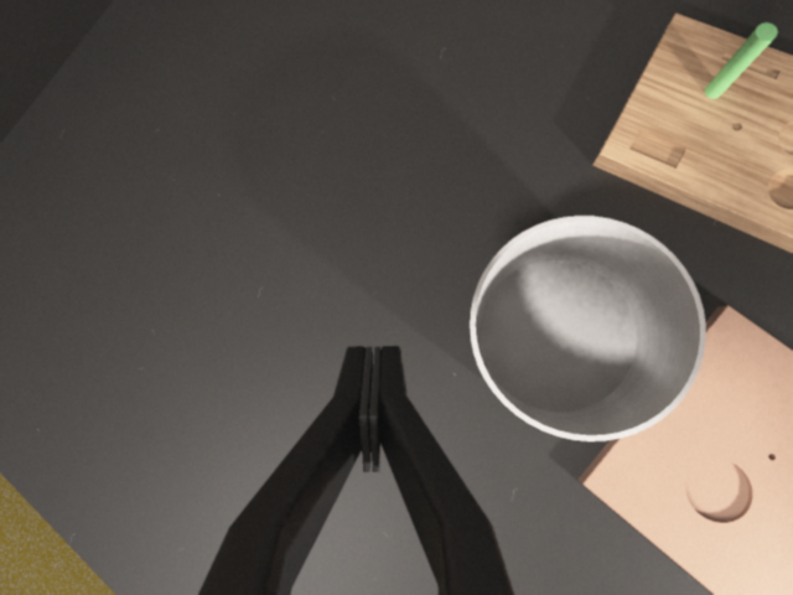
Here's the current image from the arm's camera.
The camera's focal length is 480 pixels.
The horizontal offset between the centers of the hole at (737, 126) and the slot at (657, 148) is 2.1 in.
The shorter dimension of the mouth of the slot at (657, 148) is 0.7 in.
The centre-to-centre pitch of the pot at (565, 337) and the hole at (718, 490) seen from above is 5.5 in.
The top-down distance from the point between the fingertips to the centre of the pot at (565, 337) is 4.1 in.
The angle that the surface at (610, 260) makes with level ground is 86°.
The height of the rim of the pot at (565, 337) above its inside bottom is 3.3 in.
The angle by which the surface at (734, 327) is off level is 0°.
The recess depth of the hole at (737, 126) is 0.2 in.
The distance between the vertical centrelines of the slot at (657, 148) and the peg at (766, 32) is 2.2 in.
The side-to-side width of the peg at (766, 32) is 0.4 in.
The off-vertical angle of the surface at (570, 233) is 1°.
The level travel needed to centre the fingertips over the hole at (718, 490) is 8.3 in.
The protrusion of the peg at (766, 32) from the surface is 2.4 in.
